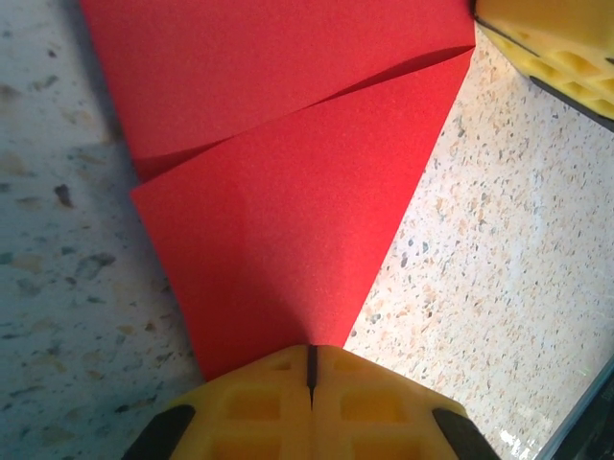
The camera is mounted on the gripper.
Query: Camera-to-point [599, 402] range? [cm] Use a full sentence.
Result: The z-distance from the camera to point [599, 402] is 30.4 cm.
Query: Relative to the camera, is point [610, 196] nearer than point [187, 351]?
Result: no
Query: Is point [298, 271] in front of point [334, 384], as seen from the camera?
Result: no
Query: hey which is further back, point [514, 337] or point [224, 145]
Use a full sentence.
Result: Ranking point [514, 337] and point [224, 145] by depth, the farther comes out as point [514, 337].
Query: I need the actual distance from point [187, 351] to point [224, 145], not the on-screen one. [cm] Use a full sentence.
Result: The distance from point [187, 351] to point [224, 145] is 4.2 cm.
